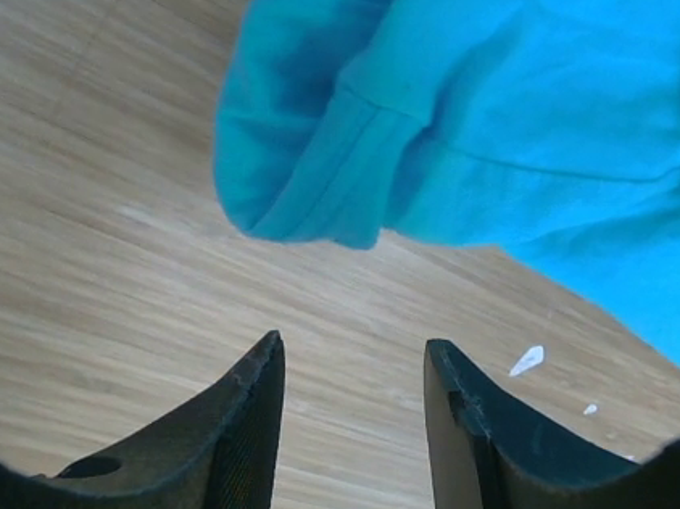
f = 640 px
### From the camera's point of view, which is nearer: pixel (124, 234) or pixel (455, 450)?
Pixel (455, 450)

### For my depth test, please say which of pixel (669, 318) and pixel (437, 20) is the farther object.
Pixel (669, 318)

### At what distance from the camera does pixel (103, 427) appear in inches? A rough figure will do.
Roughly 8 in

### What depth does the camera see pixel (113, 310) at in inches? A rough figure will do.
Roughly 8 in

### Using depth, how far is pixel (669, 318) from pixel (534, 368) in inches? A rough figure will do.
Roughly 2 in

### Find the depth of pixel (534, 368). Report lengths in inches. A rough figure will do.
Roughly 9 in

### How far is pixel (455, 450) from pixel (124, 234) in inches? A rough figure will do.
Roughly 5 in

